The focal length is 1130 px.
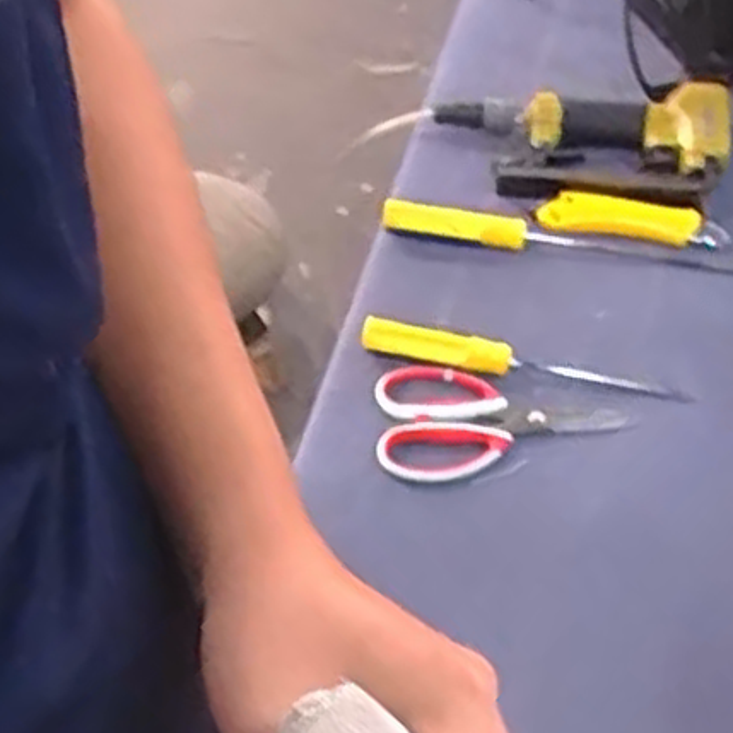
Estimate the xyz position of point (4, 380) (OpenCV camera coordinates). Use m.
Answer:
(-0.093, 0.004, 0.301)

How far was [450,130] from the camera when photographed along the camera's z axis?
3.468 ft

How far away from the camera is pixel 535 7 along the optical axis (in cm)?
122.5

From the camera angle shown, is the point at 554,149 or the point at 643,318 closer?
the point at 643,318

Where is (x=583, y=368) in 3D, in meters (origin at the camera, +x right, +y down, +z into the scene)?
(0.172, 0.002, 0.891)

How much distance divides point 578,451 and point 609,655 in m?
0.155

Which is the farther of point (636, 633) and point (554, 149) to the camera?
point (554, 149)

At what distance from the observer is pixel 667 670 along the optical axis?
773mm

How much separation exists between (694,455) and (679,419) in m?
0.031

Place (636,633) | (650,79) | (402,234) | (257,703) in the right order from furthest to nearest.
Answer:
(650,79)
(402,234)
(636,633)
(257,703)

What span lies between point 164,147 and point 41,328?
6.78 inches

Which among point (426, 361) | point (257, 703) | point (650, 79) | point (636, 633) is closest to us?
point (257, 703)

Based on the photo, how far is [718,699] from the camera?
0.754 meters

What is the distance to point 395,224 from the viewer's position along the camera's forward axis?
0.985 m

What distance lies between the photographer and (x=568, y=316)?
35.70 inches

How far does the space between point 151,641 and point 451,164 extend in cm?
73.8

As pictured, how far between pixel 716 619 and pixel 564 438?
0.571 ft

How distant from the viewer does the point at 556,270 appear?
94.2 centimetres

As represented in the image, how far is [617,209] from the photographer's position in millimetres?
982

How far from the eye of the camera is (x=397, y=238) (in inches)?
38.33

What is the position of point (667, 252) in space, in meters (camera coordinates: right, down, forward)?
(0.255, -0.096, 0.963)

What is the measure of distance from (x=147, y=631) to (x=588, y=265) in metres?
0.634
